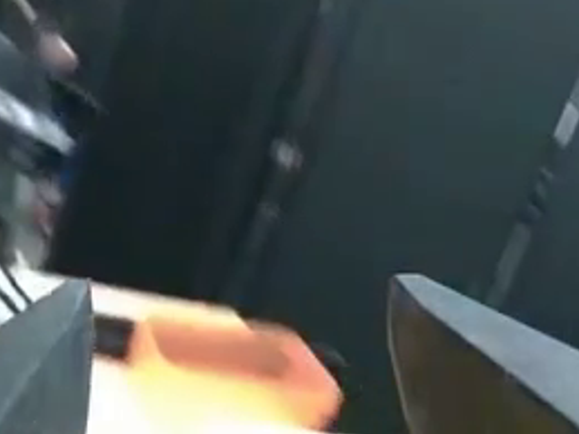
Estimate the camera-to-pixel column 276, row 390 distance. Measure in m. 0.67 meters
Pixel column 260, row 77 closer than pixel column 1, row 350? no
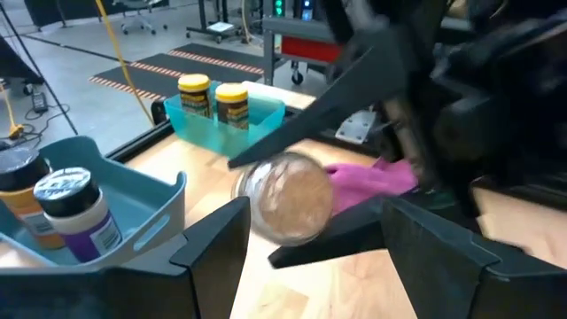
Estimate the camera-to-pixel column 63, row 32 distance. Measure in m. 4.20 meters
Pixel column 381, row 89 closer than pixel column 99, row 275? no
